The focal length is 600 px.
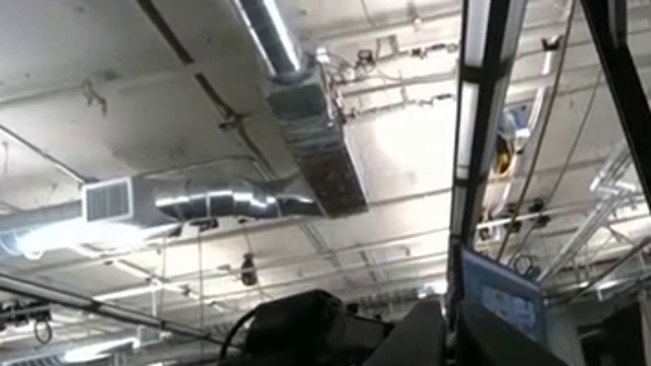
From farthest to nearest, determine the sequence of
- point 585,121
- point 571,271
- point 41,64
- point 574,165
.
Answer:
1. point 571,271
2. point 574,165
3. point 585,121
4. point 41,64

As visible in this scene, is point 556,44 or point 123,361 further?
point 123,361

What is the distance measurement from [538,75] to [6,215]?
327.2cm

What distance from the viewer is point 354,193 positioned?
11.886ft

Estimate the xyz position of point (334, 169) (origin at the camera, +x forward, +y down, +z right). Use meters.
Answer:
(3.358, -0.072, 0.060)

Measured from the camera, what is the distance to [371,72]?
10.142 ft

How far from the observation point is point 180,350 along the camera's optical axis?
5367 millimetres

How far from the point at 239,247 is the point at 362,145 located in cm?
175.3

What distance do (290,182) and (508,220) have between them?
79.30 inches

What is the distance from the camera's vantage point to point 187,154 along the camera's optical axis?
364.9 cm

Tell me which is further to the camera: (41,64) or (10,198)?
(10,198)

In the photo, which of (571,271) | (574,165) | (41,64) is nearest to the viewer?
(41,64)

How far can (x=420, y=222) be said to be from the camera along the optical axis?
4840 mm

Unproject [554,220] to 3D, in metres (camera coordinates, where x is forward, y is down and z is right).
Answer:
(4.911, 0.322, 1.971)

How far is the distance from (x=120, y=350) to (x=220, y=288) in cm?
100.6

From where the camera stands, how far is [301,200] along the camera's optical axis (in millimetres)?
3875

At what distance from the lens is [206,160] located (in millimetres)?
3729

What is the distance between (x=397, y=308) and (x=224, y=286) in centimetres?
157.7

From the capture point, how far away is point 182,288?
5340 millimetres

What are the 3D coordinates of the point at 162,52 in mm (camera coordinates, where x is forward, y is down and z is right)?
(2871, -595, -737)

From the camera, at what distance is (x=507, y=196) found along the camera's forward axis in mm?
4576

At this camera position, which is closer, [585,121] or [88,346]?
[585,121]

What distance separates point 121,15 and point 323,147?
1108mm
